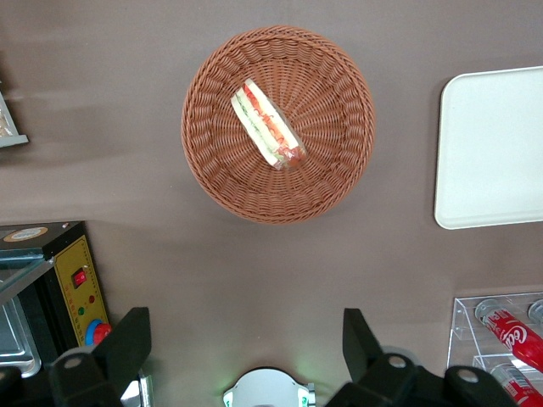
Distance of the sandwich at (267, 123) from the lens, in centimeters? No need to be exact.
45 cm
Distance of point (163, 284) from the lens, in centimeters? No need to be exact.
64 cm
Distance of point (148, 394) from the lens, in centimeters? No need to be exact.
68 cm
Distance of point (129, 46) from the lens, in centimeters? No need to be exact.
51 cm
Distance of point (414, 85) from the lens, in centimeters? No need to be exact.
53 cm
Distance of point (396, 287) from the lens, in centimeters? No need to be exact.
65 cm
